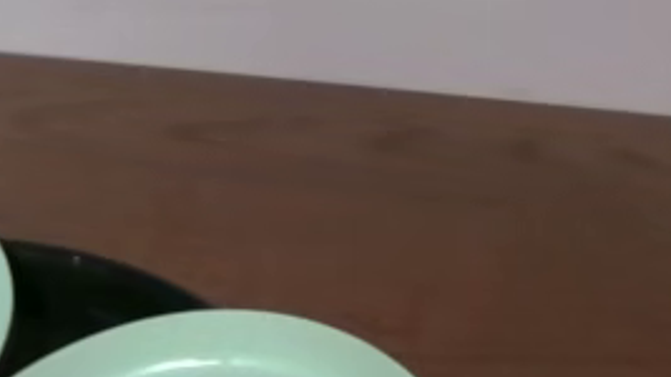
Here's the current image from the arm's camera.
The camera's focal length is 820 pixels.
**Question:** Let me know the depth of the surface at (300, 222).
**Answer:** Around 0.454 m.

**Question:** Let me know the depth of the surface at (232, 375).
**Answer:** Around 0.312 m.

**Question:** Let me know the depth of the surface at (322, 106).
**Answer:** Around 0.585 m.

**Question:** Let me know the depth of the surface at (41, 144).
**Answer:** Around 0.502 m.

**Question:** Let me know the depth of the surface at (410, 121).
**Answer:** Around 0.576 m.

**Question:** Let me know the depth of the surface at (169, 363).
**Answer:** Around 0.315 m.

